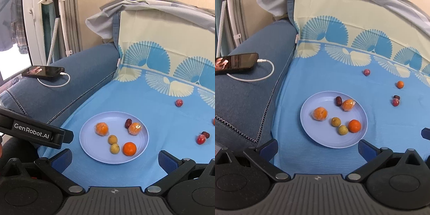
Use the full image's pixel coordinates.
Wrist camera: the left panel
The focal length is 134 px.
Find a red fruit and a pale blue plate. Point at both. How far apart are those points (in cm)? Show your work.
Red fruit: pixel (179, 103), depth ≈ 48.9 cm
Pale blue plate: pixel (97, 154), depth ≈ 34.2 cm
Offset in the image plane ≈ 34.4 cm
Depth offset = 48.9 − 34.2 = 14.7 cm
Straight-line distance = √(offset in the image plane² + depth offset²) = √(34.4² + 14.7²) = 37.4 cm
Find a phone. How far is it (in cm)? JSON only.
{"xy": [43, 71], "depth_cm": 37.6}
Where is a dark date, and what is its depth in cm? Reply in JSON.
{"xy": [128, 123], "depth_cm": 41.0}
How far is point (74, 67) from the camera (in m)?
0.457
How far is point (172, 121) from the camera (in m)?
0.441
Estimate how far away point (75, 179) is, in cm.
29.4
